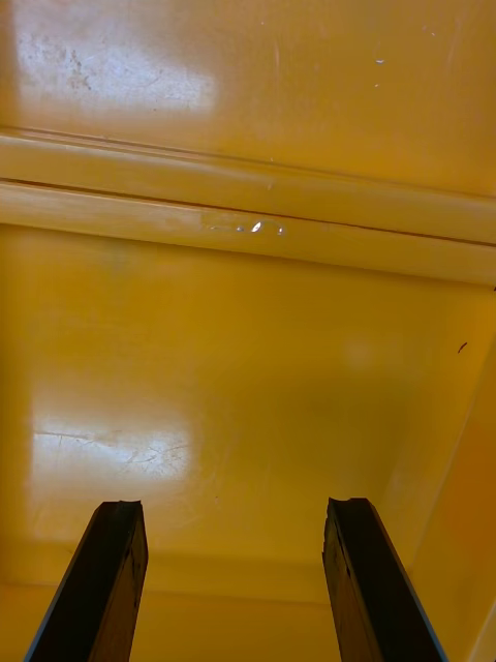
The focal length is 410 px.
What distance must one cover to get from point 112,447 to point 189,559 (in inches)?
4.21

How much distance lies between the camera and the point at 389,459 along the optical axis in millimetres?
265

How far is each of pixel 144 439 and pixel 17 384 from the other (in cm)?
8.3

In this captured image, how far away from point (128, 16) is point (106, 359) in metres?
0.17

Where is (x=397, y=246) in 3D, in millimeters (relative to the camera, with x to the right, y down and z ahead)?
(61, -28, 155)

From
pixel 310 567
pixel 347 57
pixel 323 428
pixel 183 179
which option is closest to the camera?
pixel 183 179

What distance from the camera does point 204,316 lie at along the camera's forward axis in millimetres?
229

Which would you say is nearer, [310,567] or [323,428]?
[323,428]

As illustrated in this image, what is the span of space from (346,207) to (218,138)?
0.09 m

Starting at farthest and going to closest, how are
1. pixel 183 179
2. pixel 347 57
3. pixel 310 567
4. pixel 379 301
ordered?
pixel 310 567
pixel 379 301
pixel 347 57
pixel 183 179

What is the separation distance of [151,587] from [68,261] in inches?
9.66

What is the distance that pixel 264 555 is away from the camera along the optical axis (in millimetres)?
291

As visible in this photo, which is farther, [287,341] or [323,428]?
[323,428]

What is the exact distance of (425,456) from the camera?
0.870 ft

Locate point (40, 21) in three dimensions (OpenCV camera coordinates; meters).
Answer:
(-0.090, -0.136, 0.182)

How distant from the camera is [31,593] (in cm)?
29.3

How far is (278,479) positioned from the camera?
0.27 meters

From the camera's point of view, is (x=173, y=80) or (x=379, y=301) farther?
(x=379, y=301)

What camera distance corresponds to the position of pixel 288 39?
0.613 feet

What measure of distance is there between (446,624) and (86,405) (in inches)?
10.53

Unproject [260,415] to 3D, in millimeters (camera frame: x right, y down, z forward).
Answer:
(14, 58, 252)

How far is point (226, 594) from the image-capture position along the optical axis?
0.995 feet

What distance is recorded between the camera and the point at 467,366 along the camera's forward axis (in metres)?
0.24
